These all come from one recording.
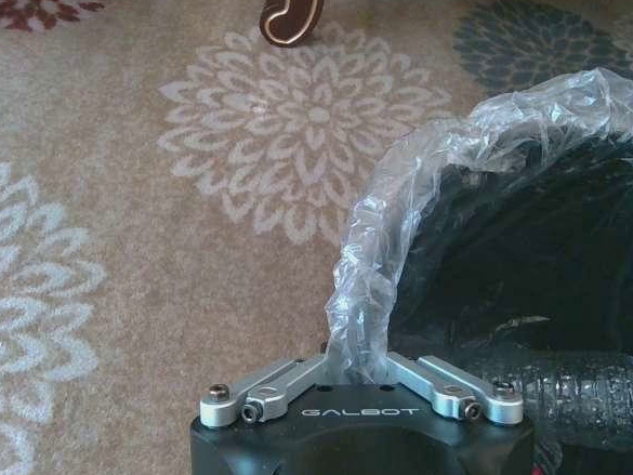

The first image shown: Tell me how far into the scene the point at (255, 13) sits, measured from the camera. About 745 mm
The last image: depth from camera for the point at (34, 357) About 431 mm
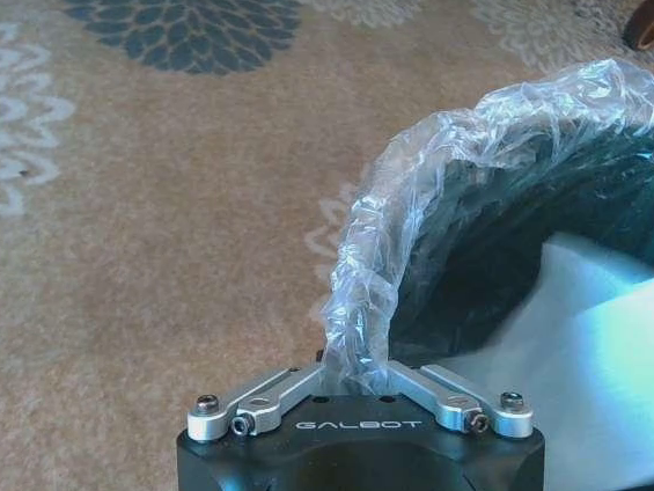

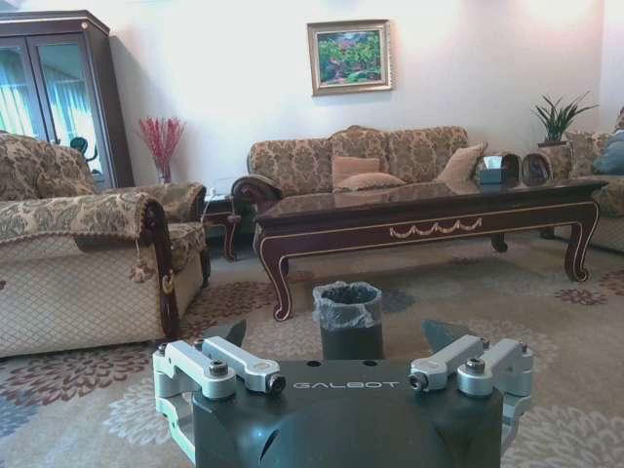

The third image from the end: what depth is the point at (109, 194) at About 536 mm
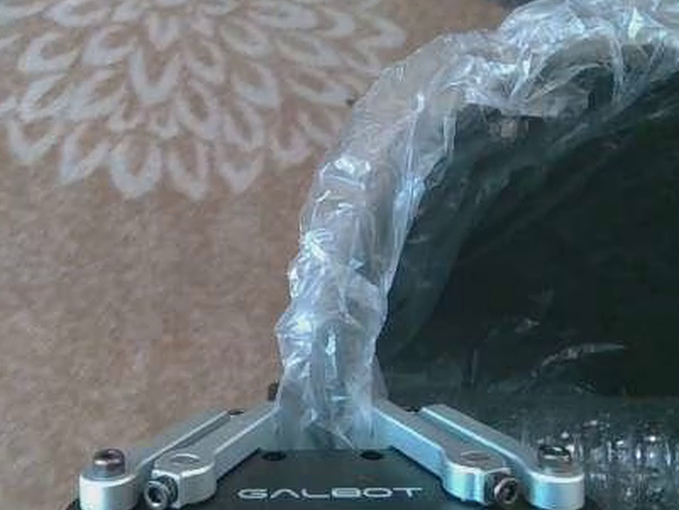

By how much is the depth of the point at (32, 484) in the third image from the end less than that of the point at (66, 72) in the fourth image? 159 mm
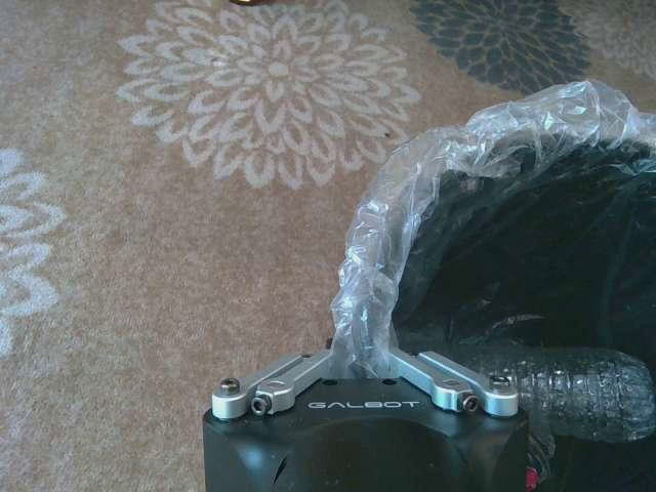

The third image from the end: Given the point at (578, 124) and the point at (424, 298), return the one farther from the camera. The point at (578, 124)
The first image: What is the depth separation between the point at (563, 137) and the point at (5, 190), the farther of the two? About 338 mm
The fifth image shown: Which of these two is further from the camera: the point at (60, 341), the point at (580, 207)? The point at (60, 341)
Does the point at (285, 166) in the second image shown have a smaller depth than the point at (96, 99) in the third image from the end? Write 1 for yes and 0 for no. 1
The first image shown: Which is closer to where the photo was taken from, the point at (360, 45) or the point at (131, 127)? The point at (131, 127)
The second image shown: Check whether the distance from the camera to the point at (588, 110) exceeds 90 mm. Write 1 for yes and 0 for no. 1
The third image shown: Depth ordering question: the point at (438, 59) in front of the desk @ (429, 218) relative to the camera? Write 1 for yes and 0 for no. 0
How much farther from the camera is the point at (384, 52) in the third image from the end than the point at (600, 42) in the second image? 2612 mm
